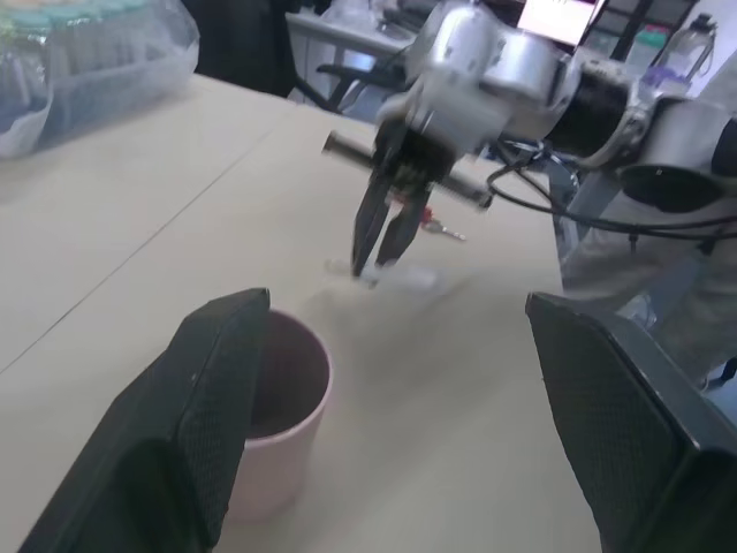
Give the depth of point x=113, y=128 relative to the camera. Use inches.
21.8 in
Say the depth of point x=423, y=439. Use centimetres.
30.9 cm
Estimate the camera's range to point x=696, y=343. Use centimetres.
93.1 cm
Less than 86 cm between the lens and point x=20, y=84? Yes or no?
yes
